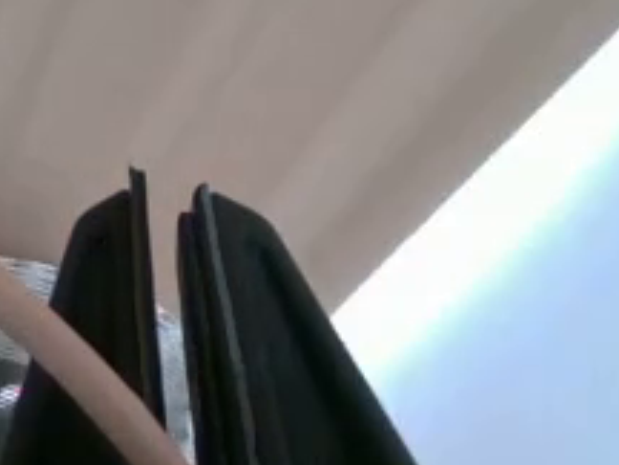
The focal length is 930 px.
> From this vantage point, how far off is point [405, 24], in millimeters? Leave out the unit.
904
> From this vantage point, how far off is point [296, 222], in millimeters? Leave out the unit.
1104
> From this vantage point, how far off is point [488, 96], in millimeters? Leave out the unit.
1001
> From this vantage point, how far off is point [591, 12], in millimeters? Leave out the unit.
940
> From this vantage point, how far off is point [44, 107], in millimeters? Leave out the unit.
877
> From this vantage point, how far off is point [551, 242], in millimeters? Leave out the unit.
1029
